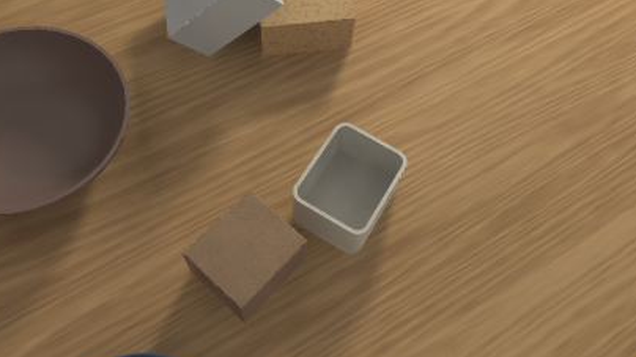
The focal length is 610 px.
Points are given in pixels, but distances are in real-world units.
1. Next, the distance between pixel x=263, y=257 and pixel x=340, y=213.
8.4 centimeters
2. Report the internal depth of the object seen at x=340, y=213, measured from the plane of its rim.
4.2 centimeters
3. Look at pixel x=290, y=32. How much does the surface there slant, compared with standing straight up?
1°
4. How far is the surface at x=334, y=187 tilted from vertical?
90°
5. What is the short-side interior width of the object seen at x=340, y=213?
5.4 centimeters
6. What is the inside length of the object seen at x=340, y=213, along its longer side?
6.7 centimeters
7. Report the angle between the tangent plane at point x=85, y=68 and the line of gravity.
37°
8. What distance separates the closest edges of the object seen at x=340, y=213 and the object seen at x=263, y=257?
1.6 centimeters
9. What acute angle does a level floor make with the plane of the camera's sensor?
24°
